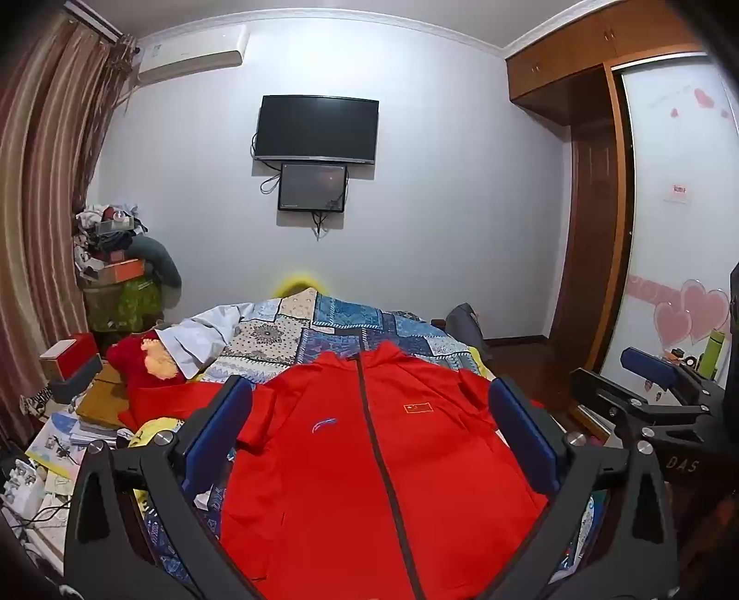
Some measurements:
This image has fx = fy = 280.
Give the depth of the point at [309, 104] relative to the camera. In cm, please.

~146.3 centimetres

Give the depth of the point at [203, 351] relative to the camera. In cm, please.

~75.0 centimetres

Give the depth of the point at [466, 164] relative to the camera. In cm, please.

~180.0 centimetres

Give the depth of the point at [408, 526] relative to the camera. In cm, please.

~25.9 centimetres

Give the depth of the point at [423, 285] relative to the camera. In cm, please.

~199.5 centimetres

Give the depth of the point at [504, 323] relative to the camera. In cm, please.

~222.4 centimetres

